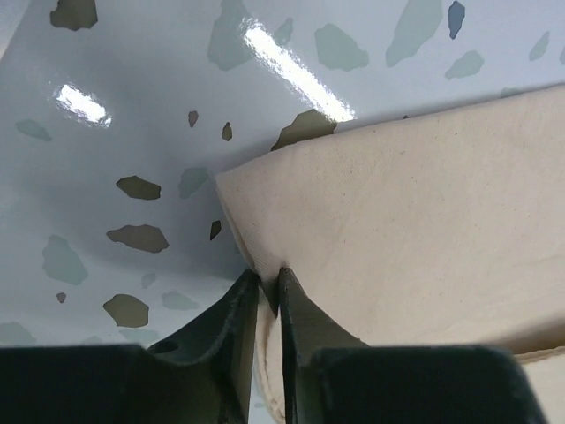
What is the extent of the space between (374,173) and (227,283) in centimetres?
7.6

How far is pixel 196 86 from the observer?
0.336 feet

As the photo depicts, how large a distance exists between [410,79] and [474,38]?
0.026 m

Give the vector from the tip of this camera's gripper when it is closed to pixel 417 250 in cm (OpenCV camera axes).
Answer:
(6.9, -0.8, 1.4)

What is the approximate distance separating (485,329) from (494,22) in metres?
0.183

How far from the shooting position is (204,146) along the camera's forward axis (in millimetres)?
113

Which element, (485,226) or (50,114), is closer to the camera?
(50,114)

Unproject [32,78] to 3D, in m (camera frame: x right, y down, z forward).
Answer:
(-0.068, -0.036, 0.090)

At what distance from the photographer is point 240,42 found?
99mm

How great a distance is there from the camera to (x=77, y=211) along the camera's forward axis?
0.368ft

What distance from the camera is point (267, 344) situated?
0.166 meters

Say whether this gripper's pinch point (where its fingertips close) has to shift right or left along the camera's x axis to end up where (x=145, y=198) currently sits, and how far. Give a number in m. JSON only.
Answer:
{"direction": "left", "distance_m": 0.040}

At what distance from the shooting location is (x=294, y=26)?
0.101 m

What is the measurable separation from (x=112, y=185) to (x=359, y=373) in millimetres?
105

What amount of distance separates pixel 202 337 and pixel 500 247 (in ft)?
0.551

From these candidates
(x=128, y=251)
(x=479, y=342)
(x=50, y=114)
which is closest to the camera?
(x=50, y=114)

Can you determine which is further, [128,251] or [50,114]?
[128,251]

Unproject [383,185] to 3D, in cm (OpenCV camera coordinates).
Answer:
(3.8, -1.2, 13.7)

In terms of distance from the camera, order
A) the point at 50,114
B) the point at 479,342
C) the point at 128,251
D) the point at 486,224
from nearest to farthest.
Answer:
1. the point at 50,114
2. the point at 128,251
3. the point at 486,224
4. the point at 479,342

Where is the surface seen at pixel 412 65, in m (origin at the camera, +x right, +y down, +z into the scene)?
(0.043, -0.051, 0.118)

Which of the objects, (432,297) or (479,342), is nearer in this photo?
(432,297)

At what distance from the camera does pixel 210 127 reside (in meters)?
0.110

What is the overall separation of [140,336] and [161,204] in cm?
6.7

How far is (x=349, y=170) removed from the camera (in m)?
0.129

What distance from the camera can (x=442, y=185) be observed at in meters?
0.146

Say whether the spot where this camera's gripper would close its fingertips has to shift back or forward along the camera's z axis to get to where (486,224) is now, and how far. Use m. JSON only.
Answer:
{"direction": "forward", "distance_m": 0.019}

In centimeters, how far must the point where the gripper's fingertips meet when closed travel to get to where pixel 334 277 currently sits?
3.0
